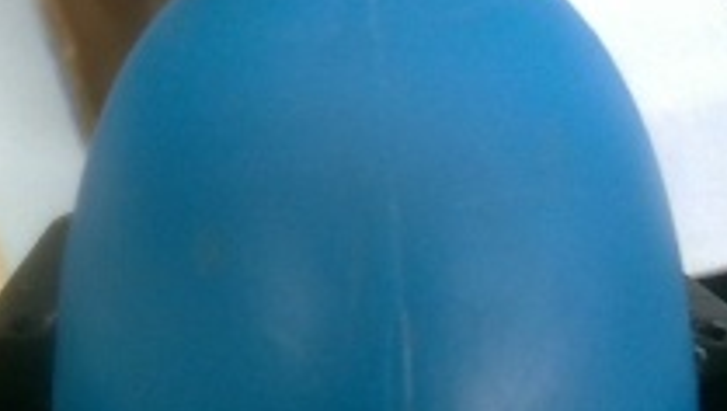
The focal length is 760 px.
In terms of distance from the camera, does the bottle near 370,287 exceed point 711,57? no
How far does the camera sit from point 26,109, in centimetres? 39.0 cm
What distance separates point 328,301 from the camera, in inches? 2.5 in
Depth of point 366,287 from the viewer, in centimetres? 6.4 cm
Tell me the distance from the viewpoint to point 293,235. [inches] 2.5 in
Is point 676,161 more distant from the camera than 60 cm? no
